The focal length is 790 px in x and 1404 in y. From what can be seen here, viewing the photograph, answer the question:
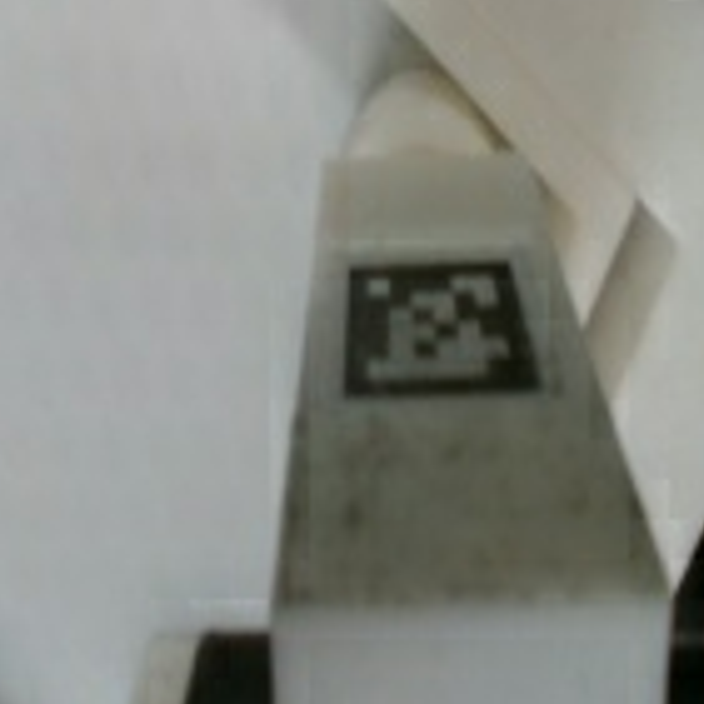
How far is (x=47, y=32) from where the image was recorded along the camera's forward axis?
0.501ft

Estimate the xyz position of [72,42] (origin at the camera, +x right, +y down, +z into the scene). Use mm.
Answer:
(-53, -33, 153)

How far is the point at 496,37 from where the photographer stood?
0.393ft

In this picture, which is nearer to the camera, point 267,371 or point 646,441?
point 646,441

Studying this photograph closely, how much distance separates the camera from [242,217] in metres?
0.155

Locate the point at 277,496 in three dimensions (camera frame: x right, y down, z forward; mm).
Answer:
(-15, 17, 165)

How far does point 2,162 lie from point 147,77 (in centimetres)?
3.1

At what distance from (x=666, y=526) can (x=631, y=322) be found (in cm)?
2.2

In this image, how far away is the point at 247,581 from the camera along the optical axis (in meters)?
0.169

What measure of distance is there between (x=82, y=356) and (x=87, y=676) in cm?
4.1

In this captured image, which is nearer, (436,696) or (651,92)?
(436,696)

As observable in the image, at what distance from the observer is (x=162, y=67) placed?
152 mm

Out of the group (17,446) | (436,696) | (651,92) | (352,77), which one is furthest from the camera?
(17,446)

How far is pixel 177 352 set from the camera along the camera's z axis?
162mm

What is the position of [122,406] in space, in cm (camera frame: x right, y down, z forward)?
(-4.7, 0.6, 16.5)

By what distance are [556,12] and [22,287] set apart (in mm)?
109

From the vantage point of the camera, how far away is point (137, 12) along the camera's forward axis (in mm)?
150

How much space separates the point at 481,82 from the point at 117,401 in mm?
86

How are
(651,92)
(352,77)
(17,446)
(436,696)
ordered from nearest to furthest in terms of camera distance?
(436,696), (651,92), (352,77), (17,446)

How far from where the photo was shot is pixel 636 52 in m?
0.118

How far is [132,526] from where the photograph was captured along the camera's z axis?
0.170 m

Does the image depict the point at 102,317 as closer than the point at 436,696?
No

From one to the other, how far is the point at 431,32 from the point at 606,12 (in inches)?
1.05
